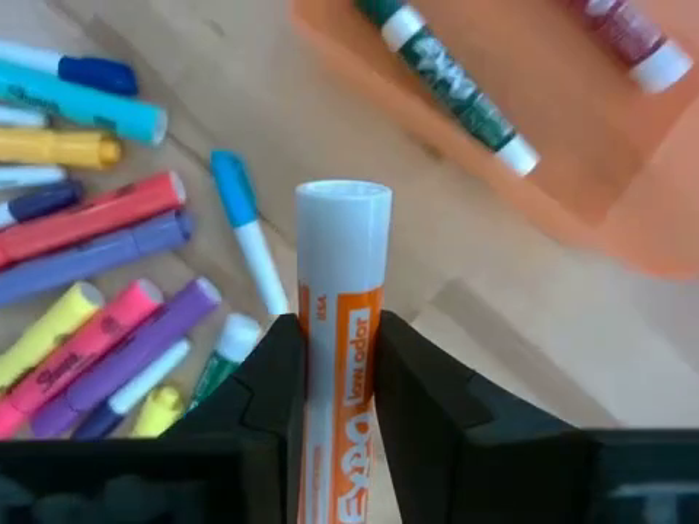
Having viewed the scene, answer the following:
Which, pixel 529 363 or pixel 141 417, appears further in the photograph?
pixel 529 363

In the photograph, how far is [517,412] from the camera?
0.067m

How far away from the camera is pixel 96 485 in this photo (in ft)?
0.111

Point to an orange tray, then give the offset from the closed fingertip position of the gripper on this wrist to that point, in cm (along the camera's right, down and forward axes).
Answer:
[524, 127], offset (8.5, -8.3, 12.6)

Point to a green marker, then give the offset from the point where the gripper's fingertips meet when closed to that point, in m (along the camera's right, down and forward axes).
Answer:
(449, 73), offset (0.045, -0.101, 0.104)

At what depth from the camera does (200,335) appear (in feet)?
0.793

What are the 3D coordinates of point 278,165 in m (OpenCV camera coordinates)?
(-0.036, -0.048, 0.233)

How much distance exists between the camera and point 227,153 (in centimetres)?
22.3

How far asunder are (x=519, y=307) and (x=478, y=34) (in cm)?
13.5

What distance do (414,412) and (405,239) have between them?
0.554 feet

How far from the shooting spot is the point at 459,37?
230 millimetres

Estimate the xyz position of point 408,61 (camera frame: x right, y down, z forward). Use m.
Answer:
(0.026, -0.091, 0.217)

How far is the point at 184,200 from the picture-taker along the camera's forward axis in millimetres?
225

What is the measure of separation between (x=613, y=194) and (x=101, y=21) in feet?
0.862

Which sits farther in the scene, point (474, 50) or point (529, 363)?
point (529, 363)

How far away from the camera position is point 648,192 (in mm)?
241

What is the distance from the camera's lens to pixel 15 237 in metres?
0.215

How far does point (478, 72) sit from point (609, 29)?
5.6 cm

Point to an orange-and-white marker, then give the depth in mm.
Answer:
(341, 291), 89 mm

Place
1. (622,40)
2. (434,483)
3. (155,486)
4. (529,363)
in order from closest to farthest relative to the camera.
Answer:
(155,486)
(434,483)
(622,40)
(529,363)
